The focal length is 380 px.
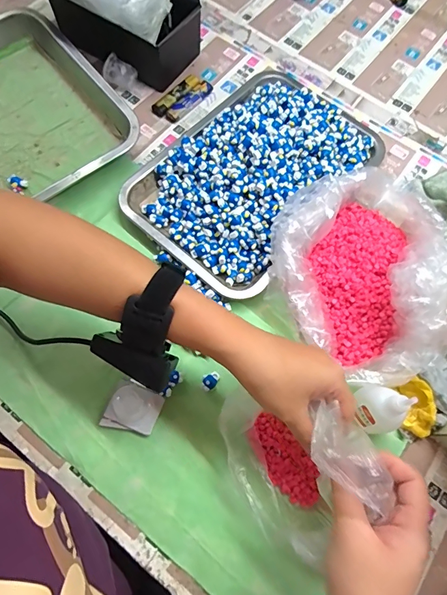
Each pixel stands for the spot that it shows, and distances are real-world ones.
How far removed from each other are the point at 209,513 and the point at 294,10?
72.9 centimetres

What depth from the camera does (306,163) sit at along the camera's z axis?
0.458 meters

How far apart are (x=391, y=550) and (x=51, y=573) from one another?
0.682ft

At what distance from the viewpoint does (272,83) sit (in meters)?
0.530

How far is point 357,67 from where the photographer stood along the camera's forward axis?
571 millimetres

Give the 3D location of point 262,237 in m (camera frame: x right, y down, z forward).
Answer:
(0.044, -0.069, 0.434)

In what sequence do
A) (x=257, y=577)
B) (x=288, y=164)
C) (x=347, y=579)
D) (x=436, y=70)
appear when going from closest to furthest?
(x=347, y=579), (x=257, y=577), (x=288, y=164), (x=436, y=70)

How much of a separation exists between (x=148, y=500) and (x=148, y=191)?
1.132ft

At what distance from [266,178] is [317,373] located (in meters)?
0.247

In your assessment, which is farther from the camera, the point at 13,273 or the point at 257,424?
the point at 257,424

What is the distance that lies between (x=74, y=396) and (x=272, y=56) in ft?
1.801

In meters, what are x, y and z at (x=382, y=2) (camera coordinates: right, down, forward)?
(0.262, -0.485, 0.621)

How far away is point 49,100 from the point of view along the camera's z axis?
0.531 metres

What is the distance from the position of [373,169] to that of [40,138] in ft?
1.403

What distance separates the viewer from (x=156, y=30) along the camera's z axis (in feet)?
1.688

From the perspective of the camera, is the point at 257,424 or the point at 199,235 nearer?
the point at 257,424

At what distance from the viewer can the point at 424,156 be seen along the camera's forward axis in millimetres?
513

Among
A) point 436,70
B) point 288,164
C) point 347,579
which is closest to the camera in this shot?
point 347,579

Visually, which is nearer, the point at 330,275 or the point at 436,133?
the point at 330,275

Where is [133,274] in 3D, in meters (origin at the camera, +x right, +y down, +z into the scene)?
(-0.066, -0.017, 0.280)

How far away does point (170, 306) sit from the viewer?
276 millimetres

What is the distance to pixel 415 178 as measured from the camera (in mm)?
499

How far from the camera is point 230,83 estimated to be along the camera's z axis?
21.66 inches
